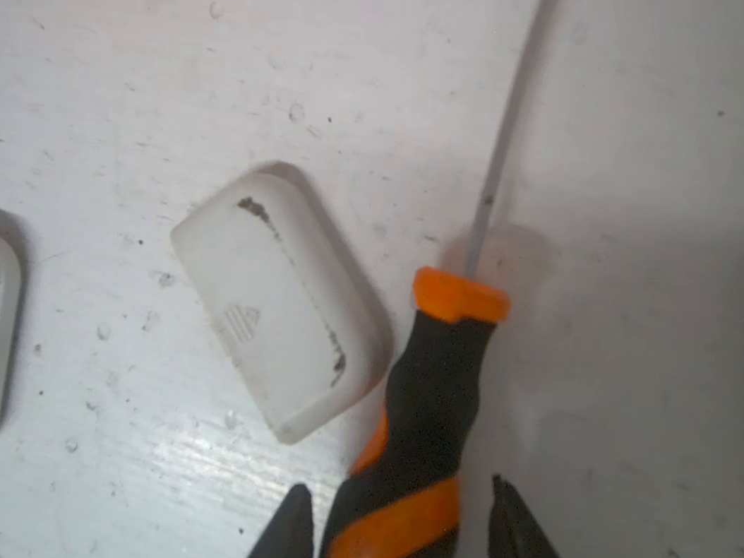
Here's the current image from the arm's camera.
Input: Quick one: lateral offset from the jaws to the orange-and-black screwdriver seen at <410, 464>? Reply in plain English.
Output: To be in line with the orange-and-black screwdriver seen at <410, 464>, the fingertips should slide 0.2 cm to the right.
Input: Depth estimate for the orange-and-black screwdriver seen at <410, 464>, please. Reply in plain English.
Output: Measured from the camera, the orange-and-black screwdriver seen at <410, 464> is 8.8 cm away.
